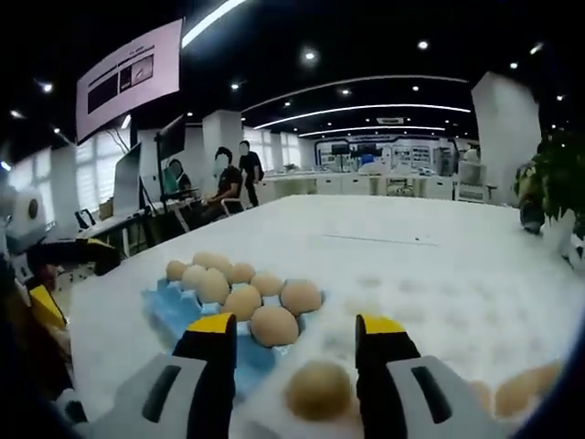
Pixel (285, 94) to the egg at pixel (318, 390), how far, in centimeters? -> Approx. 475.0 cm
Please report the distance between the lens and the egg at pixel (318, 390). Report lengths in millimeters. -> Approx. 91 mm
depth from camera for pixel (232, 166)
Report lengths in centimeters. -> Approx. 219.3 cm
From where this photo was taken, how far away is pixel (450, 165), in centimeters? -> Approx. 225.1 cm
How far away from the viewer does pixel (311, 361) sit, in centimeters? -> Approx. 12.0 cm
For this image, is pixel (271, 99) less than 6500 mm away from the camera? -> Yes
